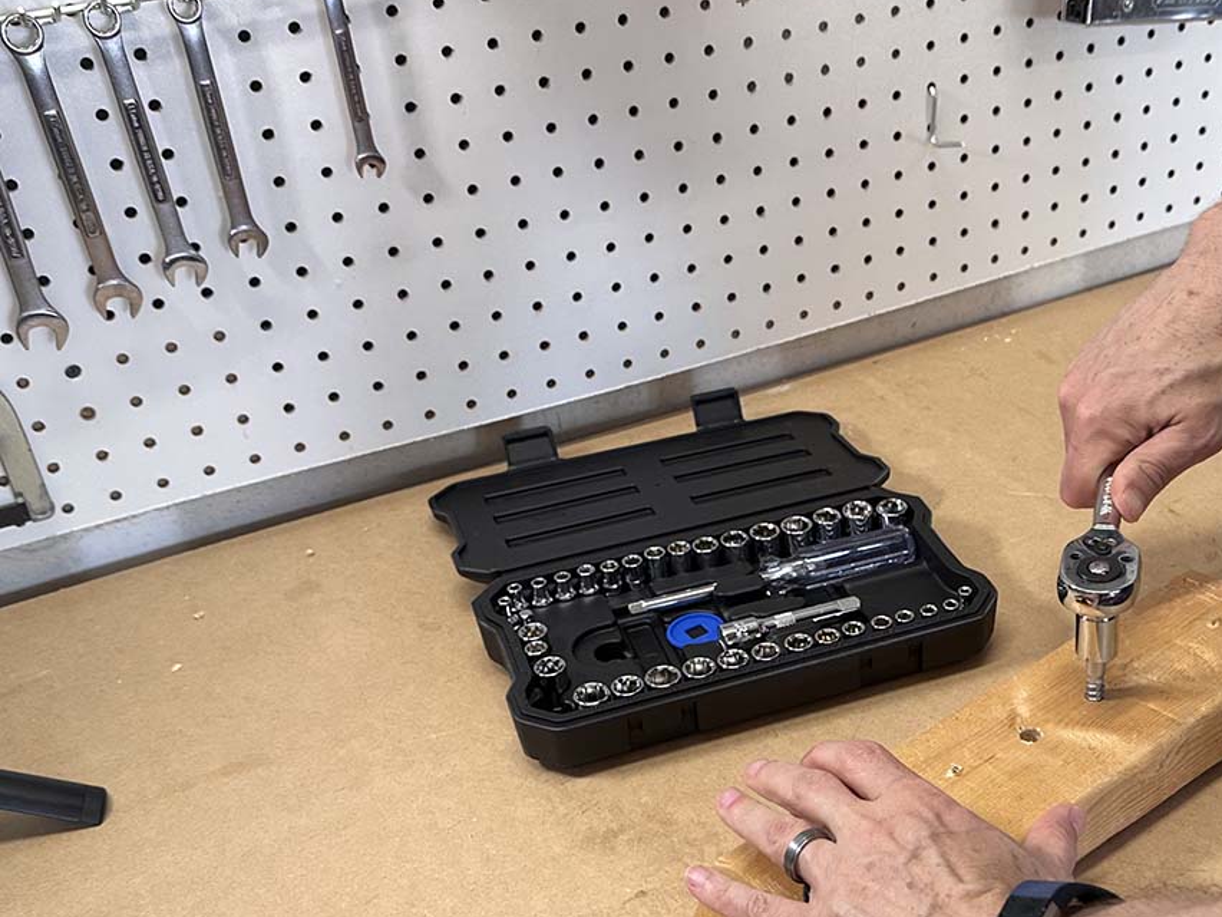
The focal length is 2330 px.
Seen from the camera, the black plastic case at column 669, row 510 lies at a depth of 120 centimeters.
Seen from the camera, the open case lid at column 647, row 488 lies at a depth of 122 centimeters.
From the viewpoint of this photo, the chrome wrench at column 144, row 141 is 111 centimeters away.
From the lens, the ratchet tool is about 101 centimeters away.
